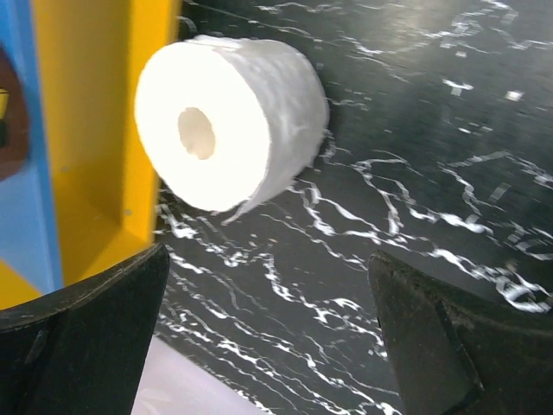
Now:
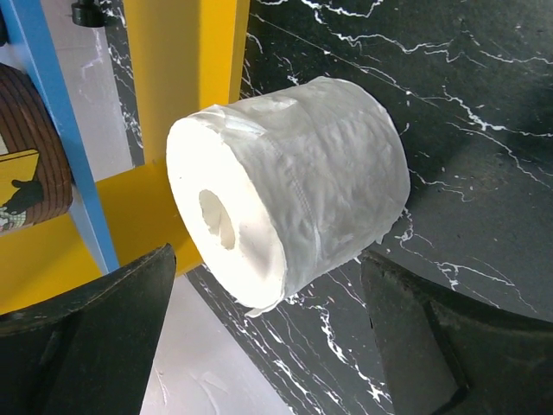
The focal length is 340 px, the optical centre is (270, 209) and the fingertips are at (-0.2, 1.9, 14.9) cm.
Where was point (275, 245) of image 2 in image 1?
[261, 122]
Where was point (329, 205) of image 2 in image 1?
[287, 102]
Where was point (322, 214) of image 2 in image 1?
[285, 107]
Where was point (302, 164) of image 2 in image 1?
[266, 73]
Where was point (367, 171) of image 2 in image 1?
[303, 88]
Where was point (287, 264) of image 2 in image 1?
[271, 138]
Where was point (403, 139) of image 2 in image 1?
[319, 74]
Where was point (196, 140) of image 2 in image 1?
[183, 60]
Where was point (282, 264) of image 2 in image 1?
[268, 137]
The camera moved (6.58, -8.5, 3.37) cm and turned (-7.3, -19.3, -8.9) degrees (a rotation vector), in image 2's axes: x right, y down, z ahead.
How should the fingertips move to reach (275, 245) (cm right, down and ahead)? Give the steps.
Same point in image 1: (261, 122)
Lens distortion: small
With the camera's turn undone = (261, 122) rotated by (7.3, 19.3, 8.9) degrees = (400, 76)
Disparity in y = 76 - 245 = -169 px
Pixels from centre = 76 - 209 = -133 px
Depth = (focal length * move down - pixels from centre * move ahead) / disparity = (340 * (-8.5) - (-133) * 3.37) / (-169) = (-2890 - (-448.21)) / (-169) = -2441.79 / (-169) = 14.4 cm
Right of the camera = (x - centre x) * depth / focal length = (275 - 270) * 14.4 / 340 = 0.2 cm
Down from the camera = (y - centre y) * depth / focal length = (245 - 209) * 14.4 / 340 = 1.5 cm
From the fingertips = (right, down, depth) - fingertips = (0.2, 1.5, 14.4) - (-0.2, 1.9, 14.9) = (0.4, -0.4, -0.5) cm
If I closed now, would that point be between the fingertips? yes
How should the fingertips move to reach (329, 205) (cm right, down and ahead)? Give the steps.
Same point in image 1: (287, 102)
Lens distortion: small
With the camera's turn undone = (287, 102) rotated by (7.3, 19.3, 8.9) degrees = (436, 54)
Disparity in y = 54 - 205 = -151 px
Pixels from centre = 54 - 209 = -155 px
Depth = (focal length * move down - pixels from centre * move ahead) / disparity = (340 * (-8.5) - (-155) * 3.37) / (-151) = (-2890 - (-522.35)) / (-151) = -2367.65 / (-151) = 15.7 cm
Right of the camera = (x - centre x) * depth / focal length = (329 - 270) * 15.7 / 340 = 2.7 cm
Down from the camera = (y - centre y) * depth / focal length = (205 - 209) * 15.7 / 340 = -0.2 cm
From the fingertips = (right, down, depth) - fingertips = (2.7, -0.2, 15.7) - (-0.2, 1.9, 14.9) = (2.9, -2.1, 0.8) cm
If I closed now, would that point be between the fingertips? no
